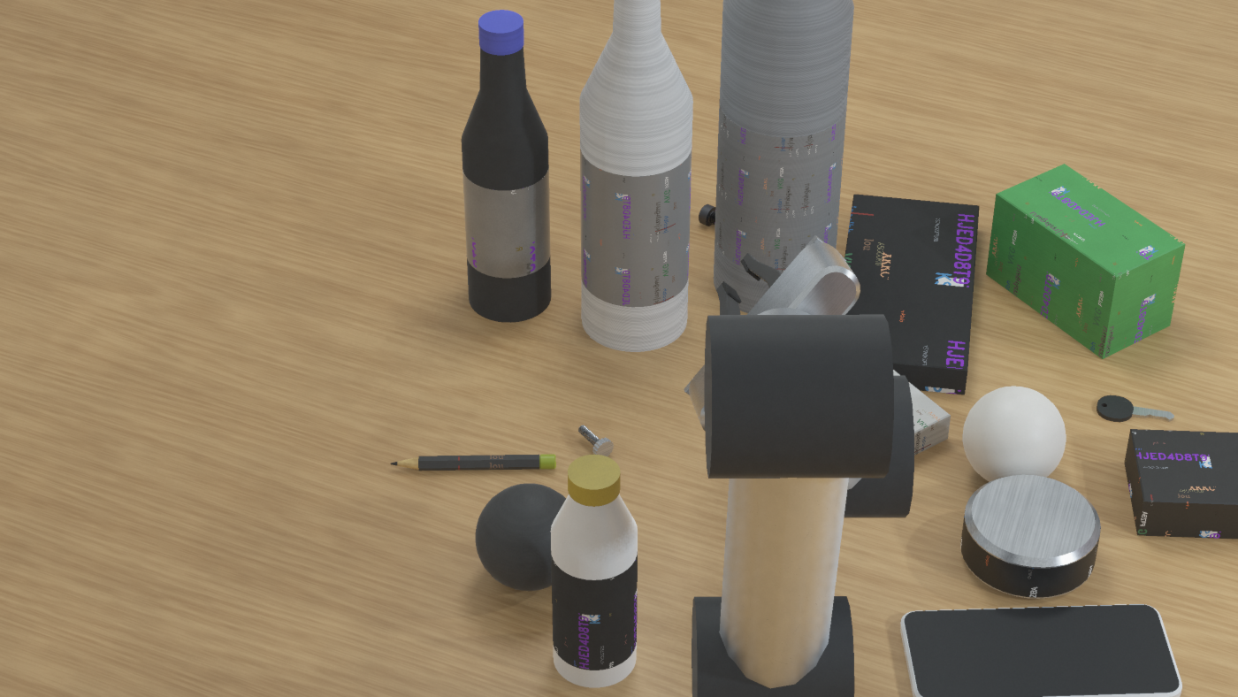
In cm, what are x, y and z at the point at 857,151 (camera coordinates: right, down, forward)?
(18.8, -15.5, 186.1)

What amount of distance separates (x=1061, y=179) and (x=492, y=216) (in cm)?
41.4

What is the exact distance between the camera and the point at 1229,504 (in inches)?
58.91

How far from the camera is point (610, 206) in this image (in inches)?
62.60

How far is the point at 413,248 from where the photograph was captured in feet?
5.772

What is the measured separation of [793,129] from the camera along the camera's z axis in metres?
1.594

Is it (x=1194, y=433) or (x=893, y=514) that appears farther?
(x=1194, y=433)

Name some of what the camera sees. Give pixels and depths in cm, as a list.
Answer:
- box [918, 282]: 169.0 cm
- key [1127, 409]: 161.1 cm

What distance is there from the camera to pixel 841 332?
41.85 inches

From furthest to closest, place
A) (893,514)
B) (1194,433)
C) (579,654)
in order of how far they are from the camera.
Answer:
(1194,433) → (579,654) → (893,514)

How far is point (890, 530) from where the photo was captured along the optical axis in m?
1.521

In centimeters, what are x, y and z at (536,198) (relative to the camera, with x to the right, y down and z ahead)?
(-5.7, -10.4, 163.3)

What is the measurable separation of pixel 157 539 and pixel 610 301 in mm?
353

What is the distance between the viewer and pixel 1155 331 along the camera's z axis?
167.9cm

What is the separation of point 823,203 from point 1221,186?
14.61 inches

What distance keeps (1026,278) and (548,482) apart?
0.392 m

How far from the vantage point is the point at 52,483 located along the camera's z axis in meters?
1.554

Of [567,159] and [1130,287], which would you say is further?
[567,159]
